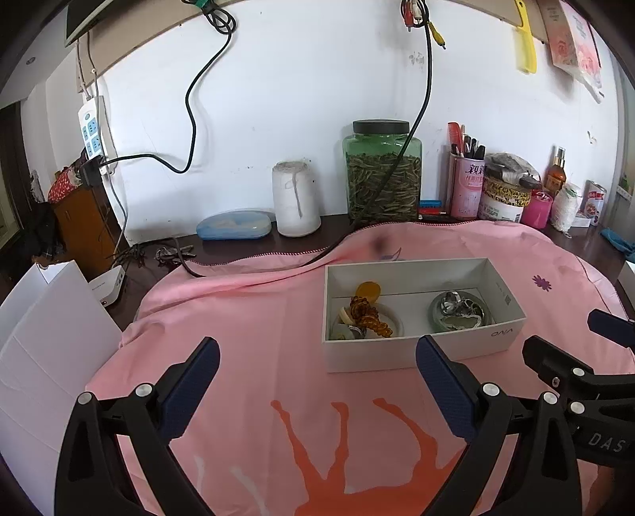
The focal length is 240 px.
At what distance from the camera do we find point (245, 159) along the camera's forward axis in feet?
1.256

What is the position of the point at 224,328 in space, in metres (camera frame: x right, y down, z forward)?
(-0.104, 0.065, 0.251)

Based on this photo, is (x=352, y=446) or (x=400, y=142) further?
(x=400, y=142)

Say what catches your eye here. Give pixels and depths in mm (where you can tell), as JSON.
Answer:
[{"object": "green jar", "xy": [383, 171], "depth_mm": 316}, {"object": "white open box", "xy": [377, 355], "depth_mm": 180}, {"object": "cable", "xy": [318, 258]}, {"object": "white thread spool", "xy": [296, 199]}]

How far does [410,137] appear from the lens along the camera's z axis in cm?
27.6

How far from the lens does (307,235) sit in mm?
399

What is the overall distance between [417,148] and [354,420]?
1.127 ft

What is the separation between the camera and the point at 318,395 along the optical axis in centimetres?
18.4

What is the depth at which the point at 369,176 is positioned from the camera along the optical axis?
329 millimetres

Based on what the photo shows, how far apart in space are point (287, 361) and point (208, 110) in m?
0.405

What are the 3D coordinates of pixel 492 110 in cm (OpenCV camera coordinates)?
(32.8, -30.0, 29.5)

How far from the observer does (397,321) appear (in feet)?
0.758

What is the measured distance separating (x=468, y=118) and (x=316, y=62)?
281 millimetres

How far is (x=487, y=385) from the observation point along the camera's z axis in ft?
0.207

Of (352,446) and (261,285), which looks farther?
(261,285)

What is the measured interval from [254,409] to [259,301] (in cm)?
13.1

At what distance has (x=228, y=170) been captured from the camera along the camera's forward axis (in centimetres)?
39.4

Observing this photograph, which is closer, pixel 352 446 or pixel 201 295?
pixel 352 446
